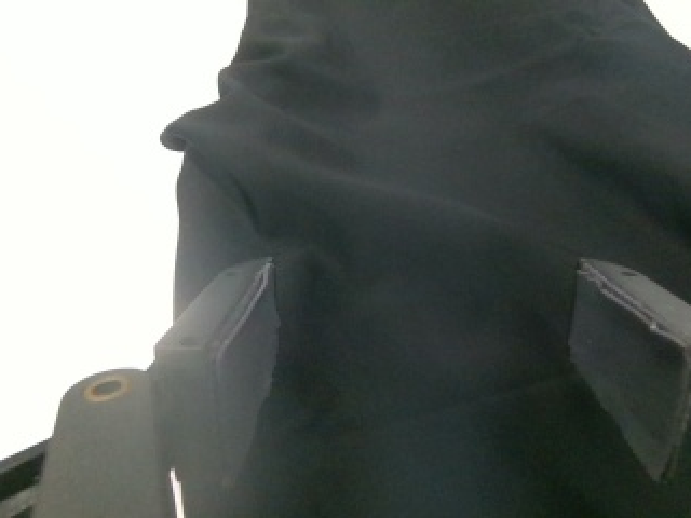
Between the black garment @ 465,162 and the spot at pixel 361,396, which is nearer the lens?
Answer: the spot at pixel 361,396
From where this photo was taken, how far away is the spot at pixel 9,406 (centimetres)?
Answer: 14.3 cm
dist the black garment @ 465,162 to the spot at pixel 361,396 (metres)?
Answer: 0.089 m
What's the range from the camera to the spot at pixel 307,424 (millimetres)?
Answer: 110 mm
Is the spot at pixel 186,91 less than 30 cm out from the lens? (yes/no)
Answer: yes
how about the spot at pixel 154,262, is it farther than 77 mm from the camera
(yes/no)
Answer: yes
